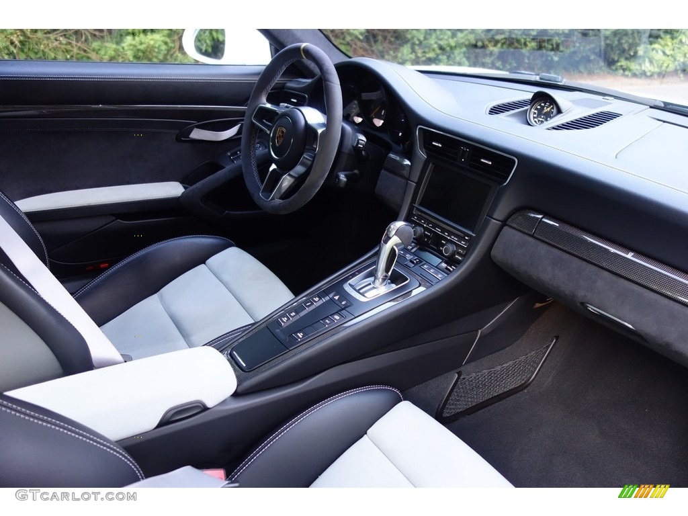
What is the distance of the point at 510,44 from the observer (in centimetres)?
188

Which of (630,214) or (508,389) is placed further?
(508,389)

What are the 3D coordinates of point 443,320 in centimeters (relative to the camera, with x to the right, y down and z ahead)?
(28, 18, 161)

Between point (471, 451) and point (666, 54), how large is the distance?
115 cm

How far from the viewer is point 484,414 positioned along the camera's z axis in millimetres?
1727

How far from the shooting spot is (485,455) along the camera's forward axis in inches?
65.1

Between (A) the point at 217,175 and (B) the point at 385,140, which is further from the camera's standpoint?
(A) the point at 217,175

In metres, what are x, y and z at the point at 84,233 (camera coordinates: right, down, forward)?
(-0.95, -0.09, 2.07)

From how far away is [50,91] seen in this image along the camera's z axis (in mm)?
1959

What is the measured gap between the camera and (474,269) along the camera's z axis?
1.55 metres

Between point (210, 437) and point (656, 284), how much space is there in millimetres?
1009

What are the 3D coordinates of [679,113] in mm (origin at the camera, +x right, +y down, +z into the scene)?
(901, -387, 1522)

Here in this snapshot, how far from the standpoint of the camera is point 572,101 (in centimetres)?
166

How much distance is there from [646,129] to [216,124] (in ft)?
5.16

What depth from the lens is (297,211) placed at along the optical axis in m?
2.28

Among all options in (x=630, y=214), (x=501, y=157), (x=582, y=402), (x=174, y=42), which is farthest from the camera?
(x=174, y=42)

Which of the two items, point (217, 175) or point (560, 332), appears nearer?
point (560, 332)

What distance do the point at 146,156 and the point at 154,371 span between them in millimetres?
1350

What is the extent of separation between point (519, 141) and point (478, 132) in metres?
0.12

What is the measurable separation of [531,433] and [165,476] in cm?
118

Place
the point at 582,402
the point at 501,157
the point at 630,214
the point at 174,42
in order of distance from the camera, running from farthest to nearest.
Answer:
the point at 174,42, the point at 582,402, the point at 501,157, the point at 630,214

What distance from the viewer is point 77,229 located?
2.06 m

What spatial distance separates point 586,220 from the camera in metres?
1.30
